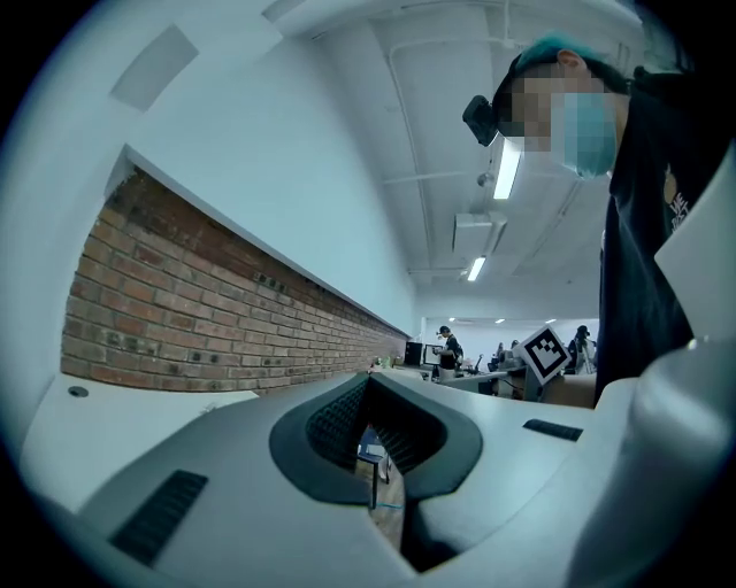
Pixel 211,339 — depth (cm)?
roughly 56 cm

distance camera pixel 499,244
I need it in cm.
roughly 297 cm

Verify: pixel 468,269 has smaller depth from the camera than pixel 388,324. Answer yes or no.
no

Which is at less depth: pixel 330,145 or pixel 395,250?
pixel 330,145

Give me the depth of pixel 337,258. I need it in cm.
roughly 120 cm

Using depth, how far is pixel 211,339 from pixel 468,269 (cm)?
roughly 422 cm

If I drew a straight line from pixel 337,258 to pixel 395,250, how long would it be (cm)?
roughly 169 cm

